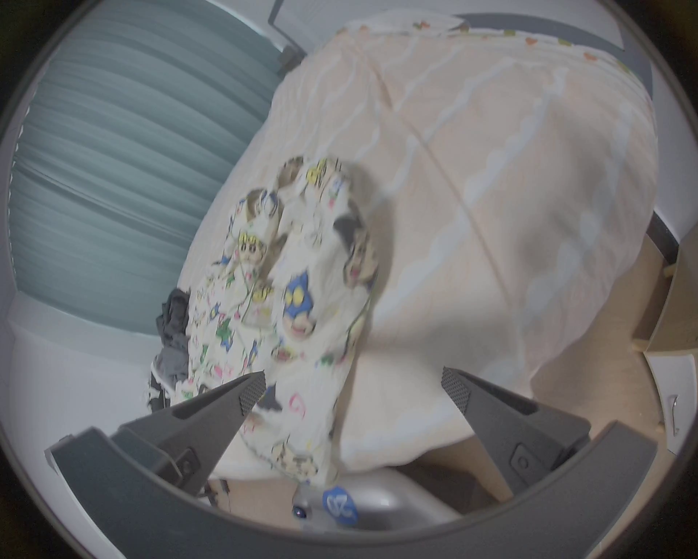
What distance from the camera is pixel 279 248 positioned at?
0.228 m

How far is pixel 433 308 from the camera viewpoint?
10.4 cm

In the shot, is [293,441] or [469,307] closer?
[469,307]

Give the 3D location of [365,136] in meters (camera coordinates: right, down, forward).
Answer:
(0.020, -0.170, 0.193)

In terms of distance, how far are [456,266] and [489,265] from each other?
2.0cm

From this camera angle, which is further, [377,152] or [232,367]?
[232,367]

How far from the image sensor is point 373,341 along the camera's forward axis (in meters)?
0.119

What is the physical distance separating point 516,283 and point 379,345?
9.0 centimetres

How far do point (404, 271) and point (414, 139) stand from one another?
0.396 feet

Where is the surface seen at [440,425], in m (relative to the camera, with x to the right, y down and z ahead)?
(0.056, 0.089, 0.088)

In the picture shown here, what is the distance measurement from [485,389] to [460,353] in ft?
0.117

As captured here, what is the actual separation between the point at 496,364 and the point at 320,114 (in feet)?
1.295

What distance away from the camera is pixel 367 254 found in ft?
0.395

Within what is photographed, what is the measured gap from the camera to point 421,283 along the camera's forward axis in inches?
4.42

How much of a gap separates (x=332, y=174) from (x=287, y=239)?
0.108 m

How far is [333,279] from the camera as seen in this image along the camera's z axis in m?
0.116

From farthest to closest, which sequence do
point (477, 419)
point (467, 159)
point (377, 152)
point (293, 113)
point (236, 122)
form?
point (236, 122), point (293, 113), point (377, 152), point (467, 159), point (477, 419)

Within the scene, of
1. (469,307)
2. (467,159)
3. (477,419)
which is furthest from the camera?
(467,159)

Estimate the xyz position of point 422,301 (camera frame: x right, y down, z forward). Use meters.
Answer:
(0.045, 0.014, 0.109)

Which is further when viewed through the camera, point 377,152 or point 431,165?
point 377,152

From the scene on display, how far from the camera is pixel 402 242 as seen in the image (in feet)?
0.423

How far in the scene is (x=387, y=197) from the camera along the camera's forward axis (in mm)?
151

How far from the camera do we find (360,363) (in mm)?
120
